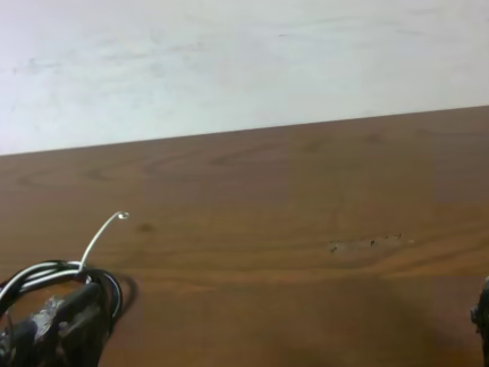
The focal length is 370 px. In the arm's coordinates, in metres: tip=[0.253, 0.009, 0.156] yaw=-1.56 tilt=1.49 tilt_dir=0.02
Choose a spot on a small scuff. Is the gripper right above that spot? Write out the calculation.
Small scuff: pixel (367, 245)
Where the gripper would land: below the image
Offset right in the image ~ 0.055 m
Offset up in the image ~ 0.213 m
Image right, in the arm's axes = (cos(yaw), sin(yaw)) = (cos(-1.56), sin(-1.56)) = (0.011, -1.000)
Image up, in the arm's axes = (-sin(yaw), cos(yaw)) = (1.000, 0.011)
Move = offset right * image right + offset up * image up = 0.055 * (0.011, -1.000) + 0.213 * (1.000, 0.011) = (0.214, -0.053) m
New position = tip + move = (0.253, 0.009) + (0.214, -0.053) = (0.467, -0.044) m
Distance to move = sqrt(0.214**2 + (-0.053)**2) = 0.220 m
Lined up (within 0.02 m)? 0.220 >= 0.02, so no
